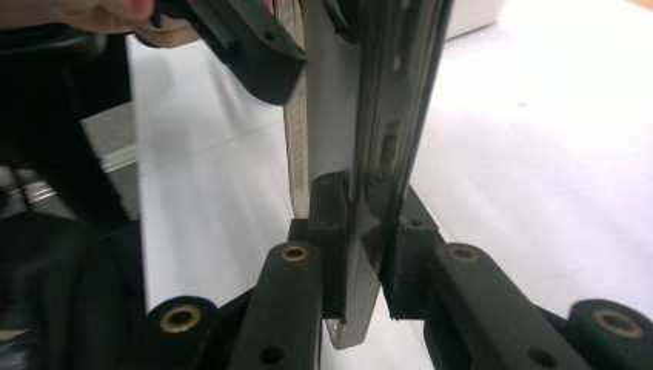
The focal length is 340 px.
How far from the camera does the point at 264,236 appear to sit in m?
0.239

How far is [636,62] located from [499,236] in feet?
0.720

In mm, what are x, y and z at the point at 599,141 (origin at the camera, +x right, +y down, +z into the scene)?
(203, -32, 246)

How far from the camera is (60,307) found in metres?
0.278

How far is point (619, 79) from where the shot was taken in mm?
278

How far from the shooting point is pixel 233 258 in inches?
9.17

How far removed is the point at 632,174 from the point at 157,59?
460 millimetres

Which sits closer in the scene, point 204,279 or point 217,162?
point 204,279

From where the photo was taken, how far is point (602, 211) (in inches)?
8.44

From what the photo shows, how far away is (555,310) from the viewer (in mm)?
185

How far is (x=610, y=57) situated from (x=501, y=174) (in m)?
0.171

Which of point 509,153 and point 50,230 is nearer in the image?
point 509,153

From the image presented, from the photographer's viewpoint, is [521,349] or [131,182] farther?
[131,182]

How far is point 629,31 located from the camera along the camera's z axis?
311 mm

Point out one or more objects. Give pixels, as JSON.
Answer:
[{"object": "thin slab", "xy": [362, 116]}]

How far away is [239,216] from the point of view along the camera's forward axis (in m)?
0.252

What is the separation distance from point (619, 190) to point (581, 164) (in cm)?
2.8

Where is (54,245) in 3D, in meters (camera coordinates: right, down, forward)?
(-0.253, 0.057, 0.310)
